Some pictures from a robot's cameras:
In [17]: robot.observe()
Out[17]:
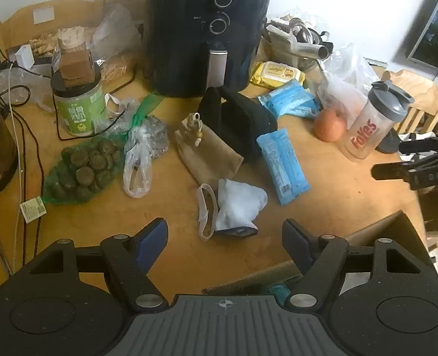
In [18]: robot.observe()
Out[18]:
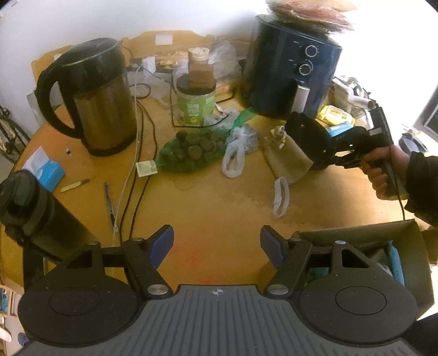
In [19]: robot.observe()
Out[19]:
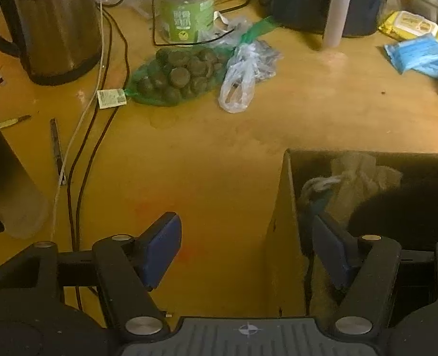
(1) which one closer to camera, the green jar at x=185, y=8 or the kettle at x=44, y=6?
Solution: kettle
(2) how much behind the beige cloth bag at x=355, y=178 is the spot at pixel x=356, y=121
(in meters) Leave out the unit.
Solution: 0.274
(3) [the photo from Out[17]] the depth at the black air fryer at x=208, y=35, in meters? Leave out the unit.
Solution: 0.410
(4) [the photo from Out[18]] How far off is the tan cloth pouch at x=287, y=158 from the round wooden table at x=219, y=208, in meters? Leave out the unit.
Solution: 0.182
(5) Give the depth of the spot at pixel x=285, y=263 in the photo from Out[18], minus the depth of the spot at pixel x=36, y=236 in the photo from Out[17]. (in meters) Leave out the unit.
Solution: -0.247
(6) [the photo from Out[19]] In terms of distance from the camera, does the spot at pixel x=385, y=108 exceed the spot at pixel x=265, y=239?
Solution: yes
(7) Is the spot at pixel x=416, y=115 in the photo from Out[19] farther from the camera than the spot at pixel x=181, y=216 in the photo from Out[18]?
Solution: yes
